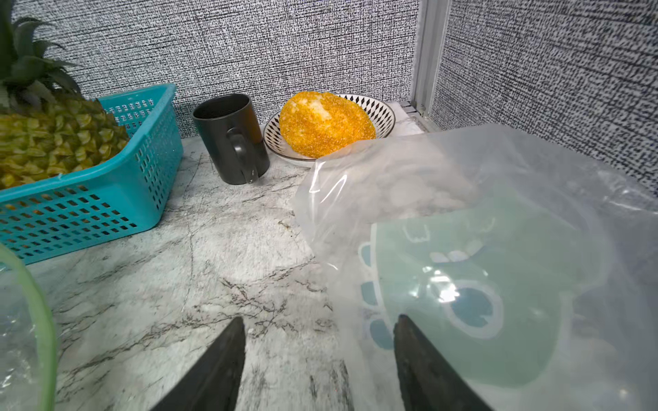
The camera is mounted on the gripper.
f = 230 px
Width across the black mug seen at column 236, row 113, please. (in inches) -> about 3.0 in
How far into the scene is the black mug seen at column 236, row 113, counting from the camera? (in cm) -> about 29.0 cm
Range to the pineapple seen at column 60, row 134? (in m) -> about 0.224 m
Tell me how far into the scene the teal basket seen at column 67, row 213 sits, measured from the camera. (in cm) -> about 24.4 cm
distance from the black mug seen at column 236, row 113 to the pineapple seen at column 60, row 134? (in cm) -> about 16.8 cm
